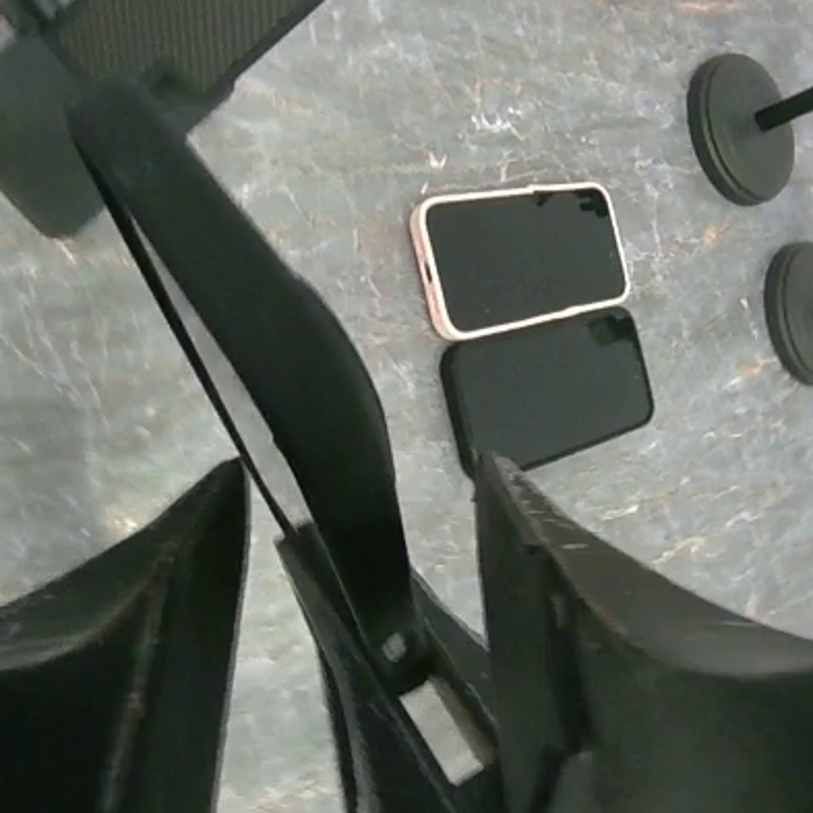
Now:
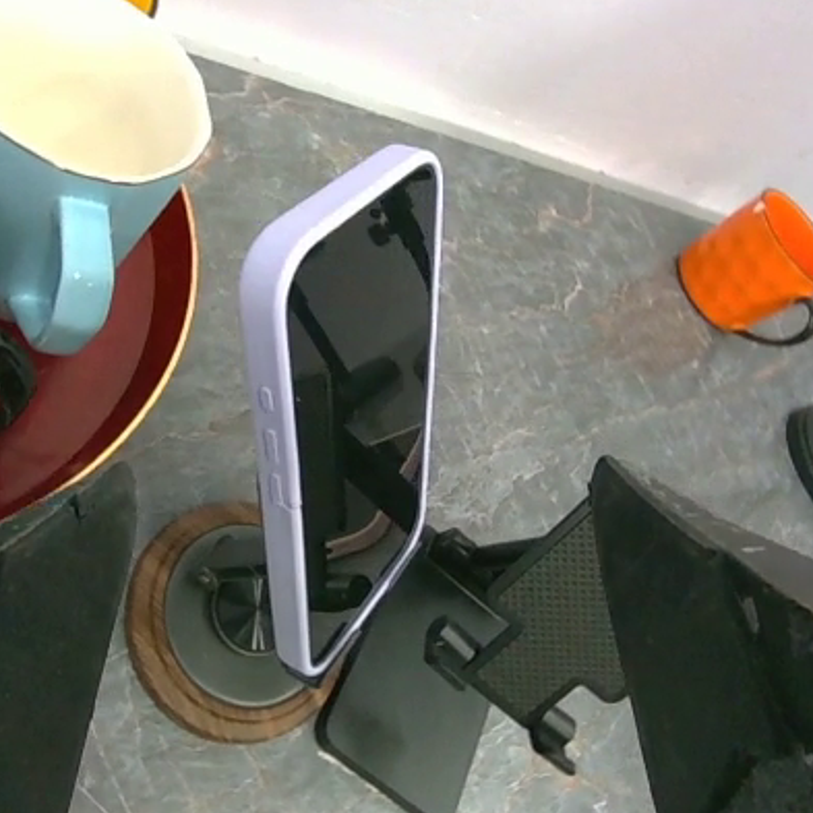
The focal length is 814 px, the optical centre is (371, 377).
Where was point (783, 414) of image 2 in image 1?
[699, 55]
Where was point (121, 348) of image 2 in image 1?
out of view
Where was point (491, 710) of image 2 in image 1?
hidden
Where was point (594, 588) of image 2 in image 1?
out of view
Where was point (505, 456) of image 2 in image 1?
out of view
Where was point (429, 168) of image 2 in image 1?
out of view
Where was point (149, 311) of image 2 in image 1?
out of view
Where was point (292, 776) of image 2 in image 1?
out of view
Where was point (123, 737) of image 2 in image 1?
out of view
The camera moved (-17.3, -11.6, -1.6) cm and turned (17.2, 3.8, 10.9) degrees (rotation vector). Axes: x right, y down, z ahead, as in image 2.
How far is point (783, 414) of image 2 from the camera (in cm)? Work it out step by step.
Match in image 1: (699, 55)
Lens distortion: small
With the camera's turn undone = (699, 55) rotated by (-17.2, -3.8, -10.9) degrees = (578, 272)
Disparity in x = 578 - 783 = -205 px
Pixels from centre = 578 - 371 = 207 px
Depth = (focal length × move right - pixels from centre × move ahead) / disparity = (814 × (-17.3) - 207 × (-1.6)) / (-205) = (-14082.2 - (-331.2)) / (-205) = -13751 / (-205) = 67.1 cm
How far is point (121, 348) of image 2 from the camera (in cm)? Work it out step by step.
Match in image 1: out of view, so can't triangulate
Depth ≈ 33.5 cm
